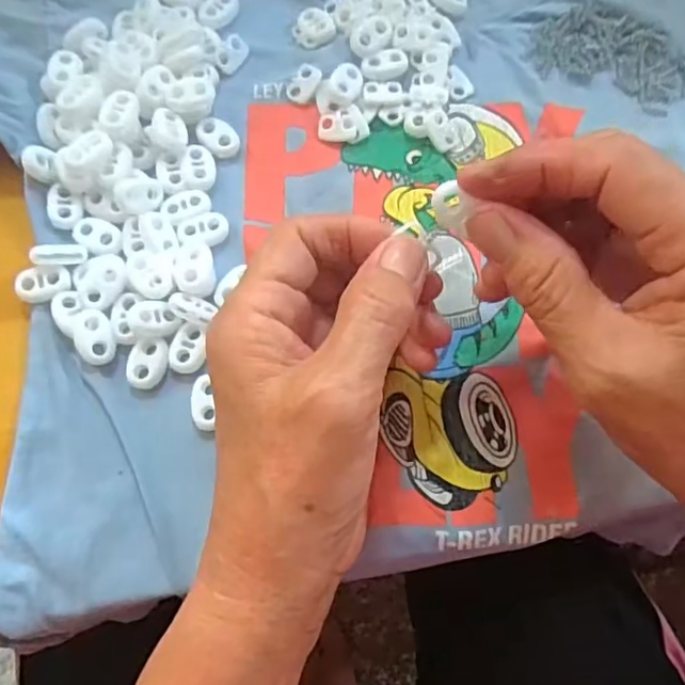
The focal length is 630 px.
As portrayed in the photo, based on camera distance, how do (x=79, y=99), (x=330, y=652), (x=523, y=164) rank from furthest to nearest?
1. (x=330, y=652)
2. (x=79, y=99)
3. (x=523, y=164)

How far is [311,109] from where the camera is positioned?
0.300m

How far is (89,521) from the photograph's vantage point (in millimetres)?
243

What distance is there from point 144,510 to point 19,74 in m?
0.212

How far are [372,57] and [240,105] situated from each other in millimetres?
67

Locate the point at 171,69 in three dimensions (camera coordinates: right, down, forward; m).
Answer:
(-0.080, -0.127, 0.294)

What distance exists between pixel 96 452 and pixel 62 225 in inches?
3.99

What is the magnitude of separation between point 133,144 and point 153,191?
24 mm

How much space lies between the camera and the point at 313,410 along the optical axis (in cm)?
17.9

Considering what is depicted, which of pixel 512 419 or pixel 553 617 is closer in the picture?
pixel 512 419

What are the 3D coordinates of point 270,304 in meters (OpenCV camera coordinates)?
(-0.023, -0.012, 0.205)

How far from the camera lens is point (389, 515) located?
241 mm

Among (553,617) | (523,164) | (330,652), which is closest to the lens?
(523,164)

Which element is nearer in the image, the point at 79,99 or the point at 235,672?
the point at 235,672

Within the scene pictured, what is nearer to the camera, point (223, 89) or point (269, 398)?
point (269, 398)

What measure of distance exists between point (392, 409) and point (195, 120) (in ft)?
0.531

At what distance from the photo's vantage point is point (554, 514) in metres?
0.246

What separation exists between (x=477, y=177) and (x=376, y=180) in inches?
4.01

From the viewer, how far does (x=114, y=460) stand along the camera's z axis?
25.1cm

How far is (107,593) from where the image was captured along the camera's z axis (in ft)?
0.785

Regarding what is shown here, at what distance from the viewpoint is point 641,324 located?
183mm

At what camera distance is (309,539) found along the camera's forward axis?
0.607ft

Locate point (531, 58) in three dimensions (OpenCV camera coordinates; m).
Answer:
(0.093, -0.139, 0.308)
